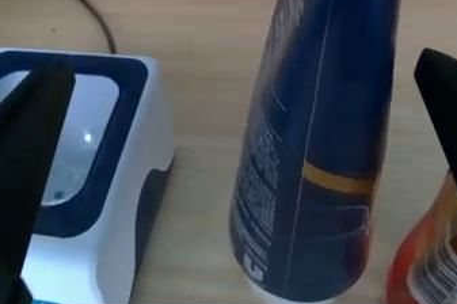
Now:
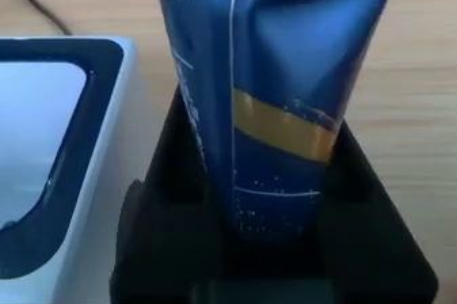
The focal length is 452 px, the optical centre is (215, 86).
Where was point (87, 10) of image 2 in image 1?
[123, 2]
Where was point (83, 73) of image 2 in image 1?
[117, 87]
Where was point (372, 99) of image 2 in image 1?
hidden
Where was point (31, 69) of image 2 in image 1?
[78, 80]
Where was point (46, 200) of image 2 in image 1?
[88, 186]
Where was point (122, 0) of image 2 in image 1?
out of view
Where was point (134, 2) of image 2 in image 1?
out of view
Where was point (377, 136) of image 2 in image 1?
hidden
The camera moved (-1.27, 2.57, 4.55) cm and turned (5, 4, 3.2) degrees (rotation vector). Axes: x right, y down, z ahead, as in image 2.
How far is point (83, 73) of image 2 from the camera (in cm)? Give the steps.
In image 1: (117, 87)
Lens distortion: small
Corrected for the turn = (117, 87) rotated by (-5, -4, -3.2) degrees = (84, 133)
Parallax in y = 133 − 73 = 60 px
Pixels from centre = 133 − 86 = 47 px
Depth = (focal length × move down − pixels from centre × move ahead) / parallax = (452 × 2.57 − 47 × 4.55) / 60 = (1161.64 − 213.85) / 60 = 947.79 / 60 = 15.8 cm
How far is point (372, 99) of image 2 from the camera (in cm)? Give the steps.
In image 1: hidden, so can't triangulate
Depth by eye ≈ 24.0 cm
